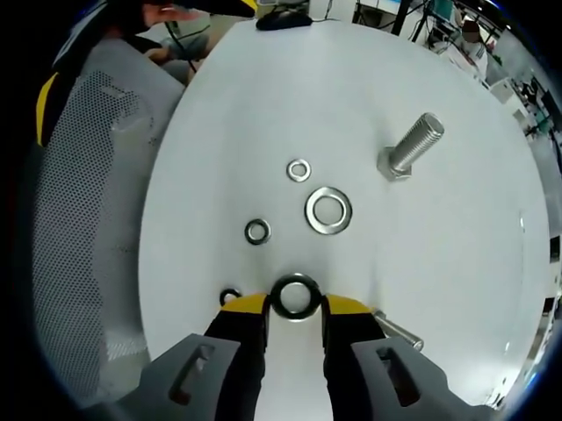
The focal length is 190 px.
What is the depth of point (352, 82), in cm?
16.7
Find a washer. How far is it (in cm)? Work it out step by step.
Position in the image: (325, 192)
Opposite edges: (328, 187), (328, 234)
Size in pixels = 234 - 187 = 47 px
Physical size ≈ 3.5 cm
Depth = focal length * physical size / size in pixels = 190 * 3.5 / 47 = 14.1 cm
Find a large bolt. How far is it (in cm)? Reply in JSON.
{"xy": [395, 161], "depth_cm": 12.2}
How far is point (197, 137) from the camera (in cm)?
15.3
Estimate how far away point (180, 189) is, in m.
0.141
